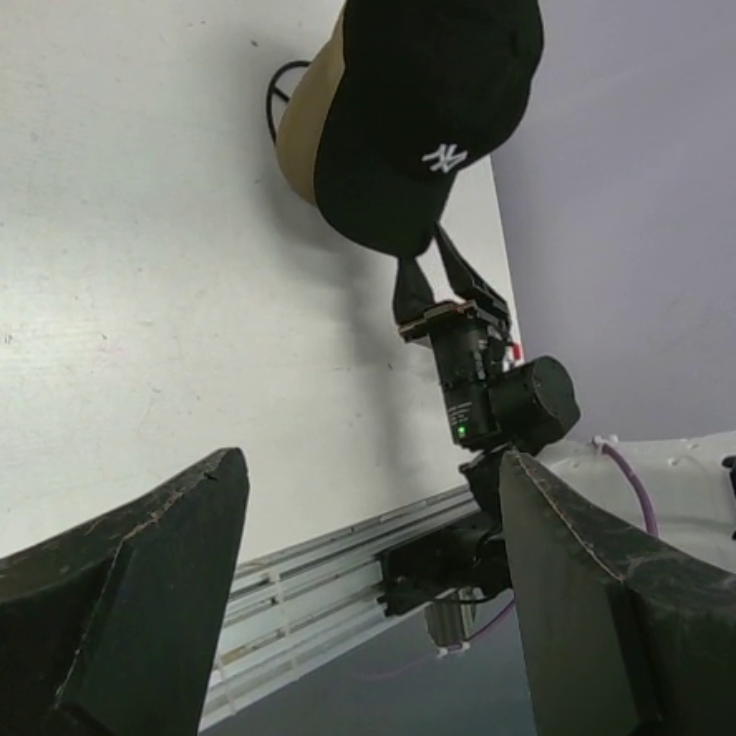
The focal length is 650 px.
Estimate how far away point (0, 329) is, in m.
0.44
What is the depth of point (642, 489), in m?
0.52
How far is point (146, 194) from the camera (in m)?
0.53
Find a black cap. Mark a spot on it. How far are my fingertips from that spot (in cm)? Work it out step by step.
Where the fingertips would meet: at (371, 466), depth ≈ 14.9 cm
Black cap: at (443, 62), depth ≈ 50.2 cm
Ahead = object depth - fingertip depth = 50.2 - 14.9 = 35.3 cm
Right of the fingertips ≈ 4.3 cm
Down from the fingertips ≈ -27.3 cm
Total distance = √(ahead² + right² + down²) = √(35.3² + 4.3² + (-27.3)²) = 44.8 cm
